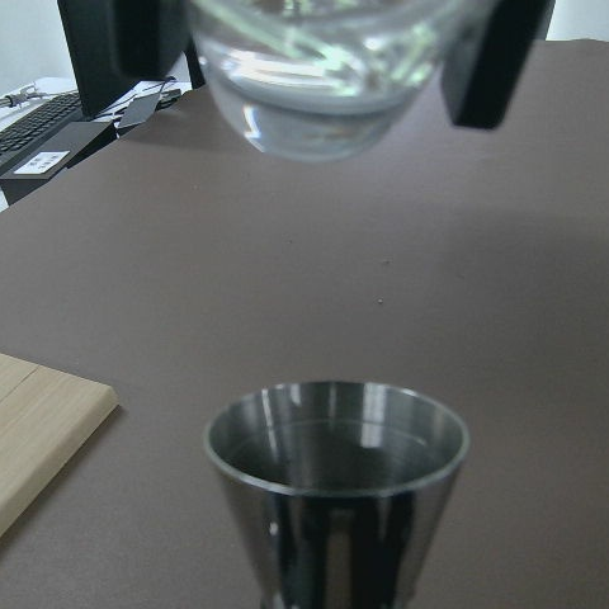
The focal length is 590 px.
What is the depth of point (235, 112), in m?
0.106
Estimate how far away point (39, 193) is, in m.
0.691
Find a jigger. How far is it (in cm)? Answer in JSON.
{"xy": [336, 470], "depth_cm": 12.9}
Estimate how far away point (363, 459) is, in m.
0.128
